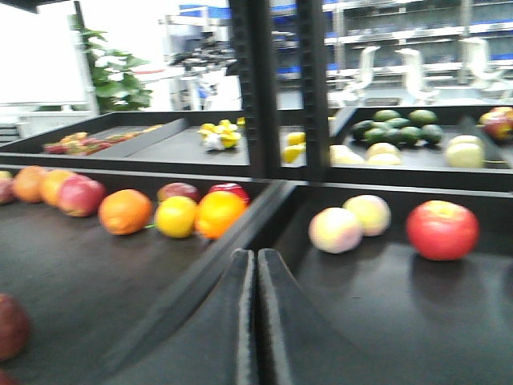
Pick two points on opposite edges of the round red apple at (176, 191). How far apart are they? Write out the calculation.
True size ≈ 9.1 cm
Endpoints: (157, 191), (199, 192)
Size in the image = √((199 - 157)² + (192 - 191)²) = 42 px
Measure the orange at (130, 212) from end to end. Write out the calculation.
True size ≈ 10.5 cm
Endpoints: (98, 212), (151, 212)
Size in the image = 151 - 98 = 53 px
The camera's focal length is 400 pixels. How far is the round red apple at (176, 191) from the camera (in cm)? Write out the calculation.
Depth = focal length · true size / size in the image = 400 · 9.1 / 42 = 86.7 cm
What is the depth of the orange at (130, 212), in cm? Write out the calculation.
Depth = focal length · true size / size in the image = 400 · 10.5 / 53 = 79.2 cm
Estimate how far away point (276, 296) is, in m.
0.088
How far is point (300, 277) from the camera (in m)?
0.626
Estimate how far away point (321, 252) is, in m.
0.694
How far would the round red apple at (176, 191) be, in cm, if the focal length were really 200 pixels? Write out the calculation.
Depth = focal length · true size / size in the image = 200 · 9.1 / 42 = 43.3 cm
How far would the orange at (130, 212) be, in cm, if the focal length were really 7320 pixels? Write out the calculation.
Depth = focal length · true size / size in the image = 7320 · 10.5 / 53 = 1450.2 cm
